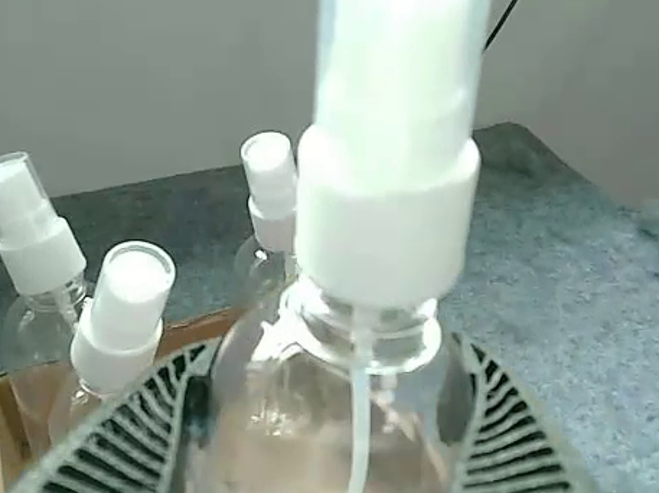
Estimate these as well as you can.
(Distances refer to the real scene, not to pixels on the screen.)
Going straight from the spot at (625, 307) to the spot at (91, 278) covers 31.4 cm.
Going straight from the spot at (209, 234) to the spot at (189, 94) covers 9.9 cm.
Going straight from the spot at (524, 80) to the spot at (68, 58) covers 37.0 cm.
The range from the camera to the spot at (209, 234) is 41.5 cm.
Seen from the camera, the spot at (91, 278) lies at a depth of 37.1 cm.
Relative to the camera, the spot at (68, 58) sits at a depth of 38.7 cm.
